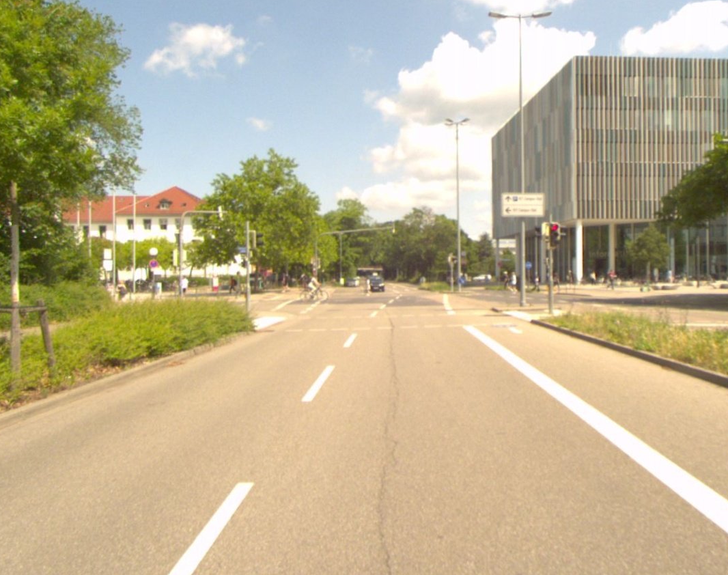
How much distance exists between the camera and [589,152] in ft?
242

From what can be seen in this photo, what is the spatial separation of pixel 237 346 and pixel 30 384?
7638 millimetres

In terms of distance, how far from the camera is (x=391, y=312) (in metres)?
27.9

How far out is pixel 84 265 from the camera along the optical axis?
80.7ft

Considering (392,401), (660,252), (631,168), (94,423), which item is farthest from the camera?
(631,168)

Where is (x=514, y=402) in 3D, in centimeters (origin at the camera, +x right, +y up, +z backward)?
(193, -144, -774)

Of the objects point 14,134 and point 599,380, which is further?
point 599,380

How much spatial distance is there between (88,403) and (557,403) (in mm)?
6160

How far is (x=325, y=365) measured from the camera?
459 inches

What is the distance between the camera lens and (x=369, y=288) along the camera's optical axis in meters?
53.5

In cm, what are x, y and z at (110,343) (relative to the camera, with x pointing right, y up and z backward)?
(-414, -93, -1062)

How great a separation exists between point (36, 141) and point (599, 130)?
75.7m

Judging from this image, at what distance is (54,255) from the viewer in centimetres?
2266

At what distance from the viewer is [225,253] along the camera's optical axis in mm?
52416

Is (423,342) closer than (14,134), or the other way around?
(14,134)

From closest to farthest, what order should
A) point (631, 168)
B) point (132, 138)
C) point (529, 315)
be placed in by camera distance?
1. point (529, 315)
2. point (132, 138)
3. point (631, 168)

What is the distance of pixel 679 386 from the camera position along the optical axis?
8.13 metres

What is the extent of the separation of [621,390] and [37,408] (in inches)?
295

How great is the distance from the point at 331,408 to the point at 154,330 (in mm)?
5421

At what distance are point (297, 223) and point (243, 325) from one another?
1454 inches

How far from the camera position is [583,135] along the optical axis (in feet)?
241

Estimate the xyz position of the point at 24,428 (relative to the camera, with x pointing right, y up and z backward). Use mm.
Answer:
(-3758, -1569, -7237)

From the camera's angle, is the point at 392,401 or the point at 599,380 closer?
the point at 392,401
